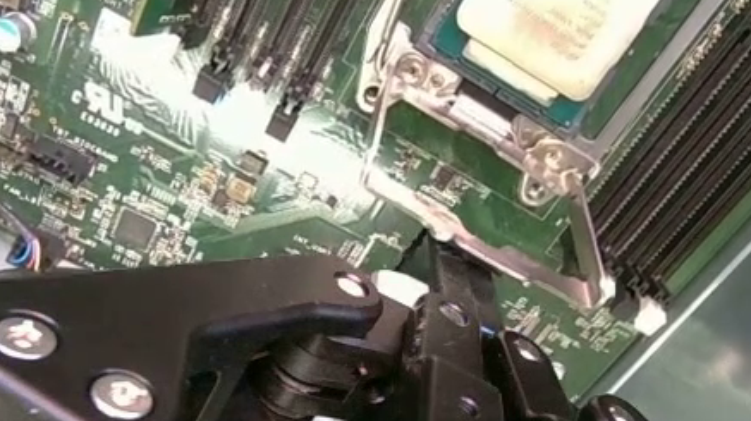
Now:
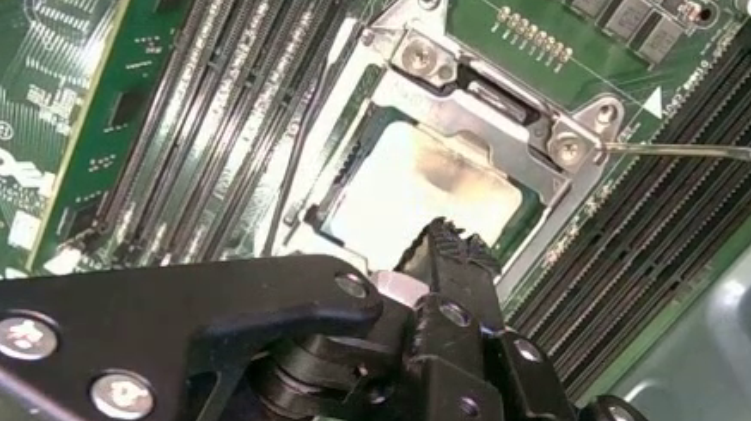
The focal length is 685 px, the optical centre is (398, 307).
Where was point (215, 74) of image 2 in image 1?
out of view
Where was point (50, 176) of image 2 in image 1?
out of view
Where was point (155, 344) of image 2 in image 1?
on the gripper
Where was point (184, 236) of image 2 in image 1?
[287, 38]
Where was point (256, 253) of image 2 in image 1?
[366, 58]
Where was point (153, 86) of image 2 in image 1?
out of view
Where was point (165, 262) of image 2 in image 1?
[265, 67]
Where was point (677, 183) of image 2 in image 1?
out of view
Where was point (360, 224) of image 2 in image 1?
[488, 12]
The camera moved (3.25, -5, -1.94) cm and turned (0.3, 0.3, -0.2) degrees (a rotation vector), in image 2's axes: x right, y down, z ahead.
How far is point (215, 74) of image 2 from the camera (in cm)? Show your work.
In image 1: out of view, so can't triangulate
Depth by eye ≈ 17.4 cm
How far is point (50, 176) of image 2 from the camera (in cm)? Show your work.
In image 1: out of view, so can't triangulate
Depth by eye ≈ 19.2 cm
